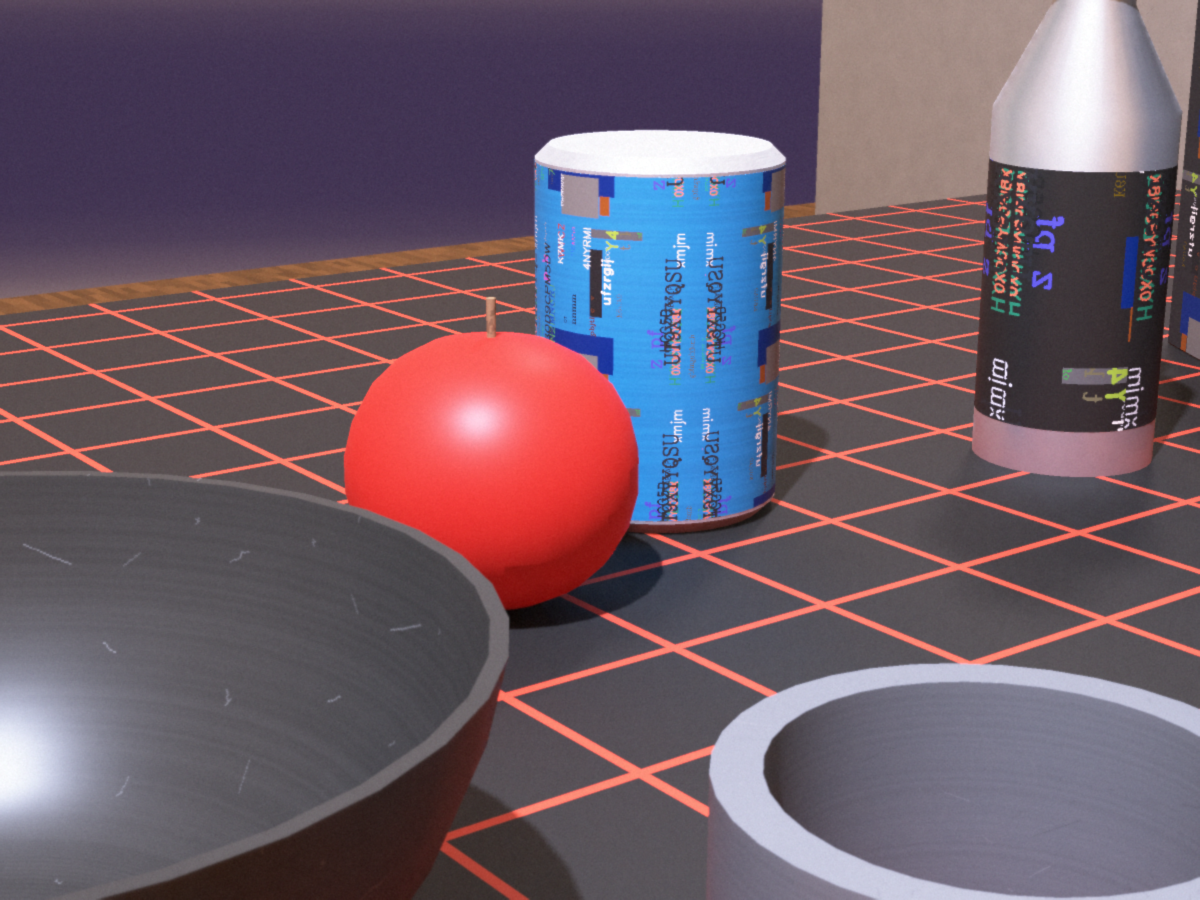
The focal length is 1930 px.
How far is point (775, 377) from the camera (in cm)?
57.6
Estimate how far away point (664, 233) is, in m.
0.539
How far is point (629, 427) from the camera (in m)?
0.495
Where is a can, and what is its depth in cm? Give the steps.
Pixel: (672, 305)
Edges: (660, 131), (660, 532)
Size in pixels = 532 - 131 = 401 px
Real size ≈ 12.1 cm
Distance = focal length * real size / size in pixels = 1930 * 12.1 / 401 = 58.2 cm
